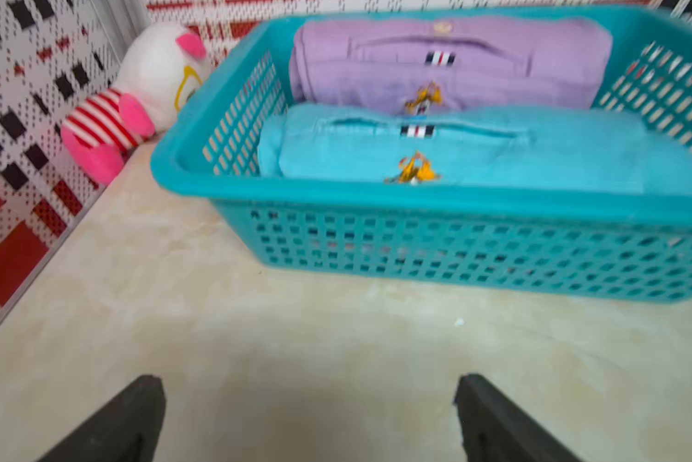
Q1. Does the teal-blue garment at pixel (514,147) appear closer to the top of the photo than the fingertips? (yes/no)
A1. Yes.

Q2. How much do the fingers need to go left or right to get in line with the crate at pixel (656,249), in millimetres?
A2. Right: 175 mm.

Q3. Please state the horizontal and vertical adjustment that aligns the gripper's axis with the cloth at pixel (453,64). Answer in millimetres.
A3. Right: 121 mm / up: 78 mm.

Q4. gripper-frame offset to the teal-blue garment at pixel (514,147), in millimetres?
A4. Right: 124 mm / up: 40 mm / forward: 120 mm.

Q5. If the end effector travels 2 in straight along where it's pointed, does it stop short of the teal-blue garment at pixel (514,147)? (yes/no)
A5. Yes.

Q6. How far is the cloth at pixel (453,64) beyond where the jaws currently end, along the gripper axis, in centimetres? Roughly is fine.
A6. Approximately 22 cm.

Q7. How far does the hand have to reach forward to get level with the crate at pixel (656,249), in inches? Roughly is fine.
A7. Approximately 3 in.

